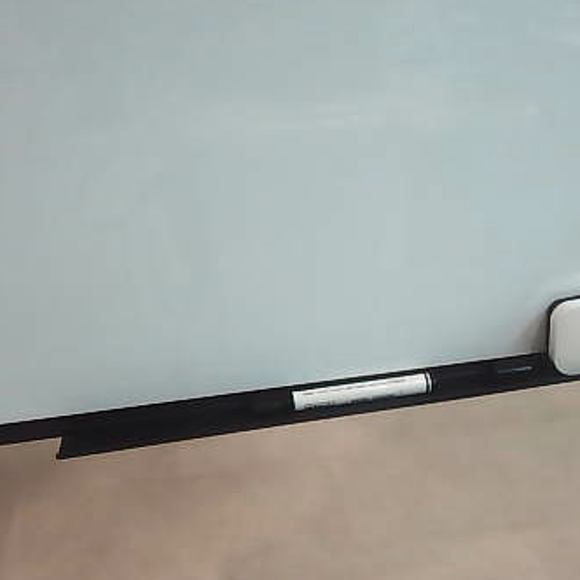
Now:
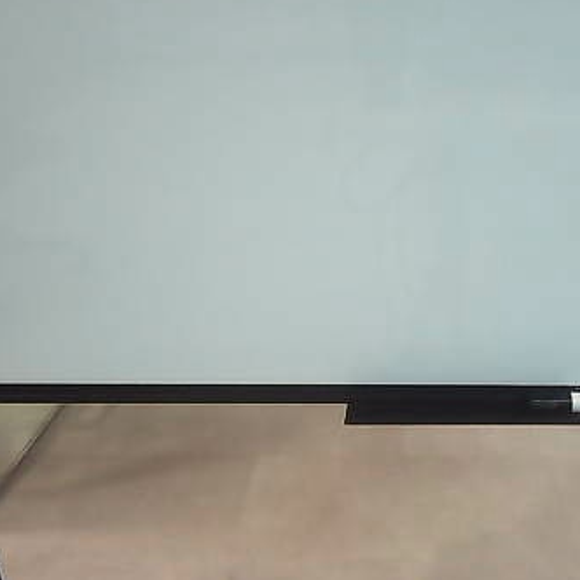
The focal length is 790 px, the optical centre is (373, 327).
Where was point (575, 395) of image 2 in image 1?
[296, 394]
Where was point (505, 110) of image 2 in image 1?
[182, 122]
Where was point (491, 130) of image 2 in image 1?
[171, 142]
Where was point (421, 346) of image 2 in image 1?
[135, 367]
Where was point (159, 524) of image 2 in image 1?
out of view
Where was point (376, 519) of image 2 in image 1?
[153, 548]
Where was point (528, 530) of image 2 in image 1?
[309, 529]
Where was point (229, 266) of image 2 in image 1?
out of view
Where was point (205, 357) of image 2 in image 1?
out of view
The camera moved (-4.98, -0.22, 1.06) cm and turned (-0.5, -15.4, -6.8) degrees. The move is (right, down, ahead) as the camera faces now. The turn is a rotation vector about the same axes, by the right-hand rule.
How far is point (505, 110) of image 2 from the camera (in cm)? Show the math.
Same point in image 1: (182, 122)
Lens distortion: small
Without the rotation = (182, 122) rotated by (0.5, 15.4, 6.8) degrees = (423, 111)
Disparity in x = 423 − 505 = -82 px
Pixels from centre = 423 − 373 = 50 px
Depth = (focal length × move right − pixels from centre × move ahead) ÷ disparity = (790 × (-4.98) − 50 × 1.06) ÷ (-82) = (-3934.2 − 53) ÷ (-82) = -3987.2 ÷ (-82) = 48.6 cm
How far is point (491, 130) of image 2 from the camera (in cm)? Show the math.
Same point in image 1: (171, 142)
Lens distortion: small
Without the rotation = (171, 142) rotated by (0.5, 15.4, 6.8) degrees = (410, 130)
Disparity in x = 410 − 491 = -81 px
Pixels from centre = 410 − 373 = 37 px
Depth = (focal length × move right − pixels from centre × move ahead) ÷ disparity = (790 × (-4.98) − 37 × 1.06) ÷ (-81) = (-3934.2 − 39.22) ÷ (-81) = -3973.42 ÷ (-81) = 49.1 cm
